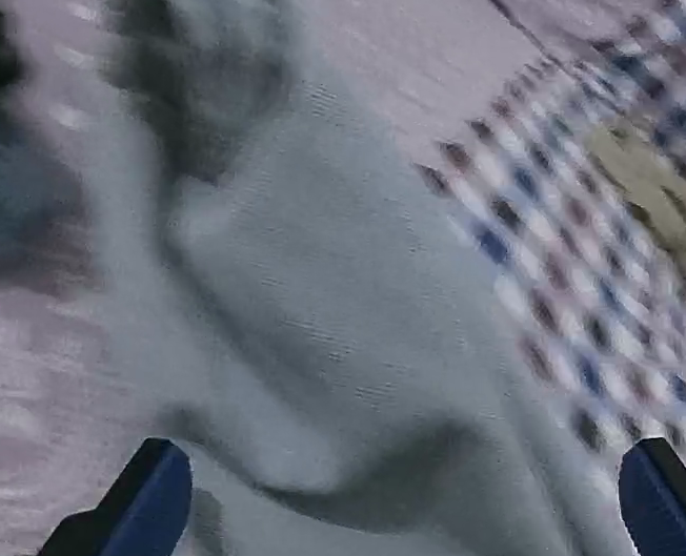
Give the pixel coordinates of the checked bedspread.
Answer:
(623,135)

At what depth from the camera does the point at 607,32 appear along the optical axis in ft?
2.18

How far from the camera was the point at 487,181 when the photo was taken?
0.39 meters

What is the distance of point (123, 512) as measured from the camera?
88mm

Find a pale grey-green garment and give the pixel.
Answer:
(372, 346)

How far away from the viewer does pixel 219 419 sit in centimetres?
15.4

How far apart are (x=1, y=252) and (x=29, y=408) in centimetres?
3.8

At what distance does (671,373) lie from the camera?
1.459 feet

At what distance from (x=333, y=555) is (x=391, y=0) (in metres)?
0.39

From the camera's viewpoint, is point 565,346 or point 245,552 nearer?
point 245,552

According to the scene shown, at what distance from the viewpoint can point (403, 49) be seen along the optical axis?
41.0cm

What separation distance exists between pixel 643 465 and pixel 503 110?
41.2 centimetres

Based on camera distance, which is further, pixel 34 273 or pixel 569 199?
pixel 569 199

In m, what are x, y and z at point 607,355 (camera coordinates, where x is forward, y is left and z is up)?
(0.386, -0.166, -0.050)

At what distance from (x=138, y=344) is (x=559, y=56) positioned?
639 mm

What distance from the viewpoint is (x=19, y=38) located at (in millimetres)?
180

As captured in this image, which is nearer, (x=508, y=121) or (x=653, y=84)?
(x=508, y=121)

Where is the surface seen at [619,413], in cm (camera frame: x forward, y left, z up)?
(36.1, -16.5, -8.2)

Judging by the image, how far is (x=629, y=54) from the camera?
67.1cm
